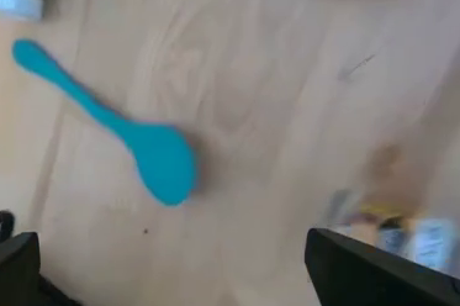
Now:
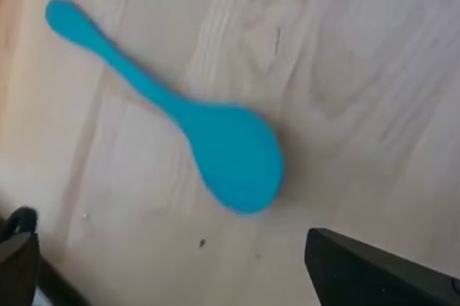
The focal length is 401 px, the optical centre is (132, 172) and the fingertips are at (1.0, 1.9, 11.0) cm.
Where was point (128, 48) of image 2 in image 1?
[83, 82]
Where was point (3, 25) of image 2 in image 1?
out of view
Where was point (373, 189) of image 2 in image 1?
[256, 182]
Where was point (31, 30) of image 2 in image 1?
out of view
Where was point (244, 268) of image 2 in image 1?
[176, 247]
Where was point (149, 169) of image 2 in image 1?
[103, 176]
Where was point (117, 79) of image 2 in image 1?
[75, 106]
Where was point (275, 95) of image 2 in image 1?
[190, 119]
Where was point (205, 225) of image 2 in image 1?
[146, 217]
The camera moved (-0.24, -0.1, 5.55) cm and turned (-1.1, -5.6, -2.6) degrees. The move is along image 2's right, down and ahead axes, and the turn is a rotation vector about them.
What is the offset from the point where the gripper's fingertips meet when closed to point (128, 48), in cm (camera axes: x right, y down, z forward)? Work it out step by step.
In image 1: (83, 82)
Lens distortion: small
With the camera's turn undone = (83, 82) rotated by (1.1, 5.6, 2.6) degrees = (127, 73)
Disparity in y = 73 - 48 = 25 px
Pixels from centre = 73 - 172 = -99 px
Depth = (focal length * move down - pixels from centre * move ahead) / disparity = (401 * (-0.1) - (-99) * 5.55) / 25 = (-40.1 - (-549.45)) / 25 = 509.35 / 25 = 20.4 cm
Right of the camera = (x - centre x) * depth / focal length = (128 - 132) * 20.4 / 401 = -0.2 cm
Down from the camera = (y - centre y) * depth / focal length = (48 - 172) * 20.4 / 401 = -6.3 cm
From the fingertips = (right, down, depth) - fingertips = (-0.2, -6.3, 20.4) - (1.0, 1.9, 11.0) = (-1.2, -8.2, 9.4) cm
If I closed now, would that point be between the fingertips? no
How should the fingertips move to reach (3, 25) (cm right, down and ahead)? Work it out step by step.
In image 1: out of view, so can't triangulate
Depth ~ 28.4 cm
Right of the camera ~ -9.3 cm
Down from the camera ~ -10.5 cm
From the fingertips = (right, down, depth) - fingertips = (-9.3, -10.5, 28.4) - (1.0, 1.9, 11.0) = (-10.3, -12.4, 17.4) cm
If I closed now, would that point be between the fingertips? no
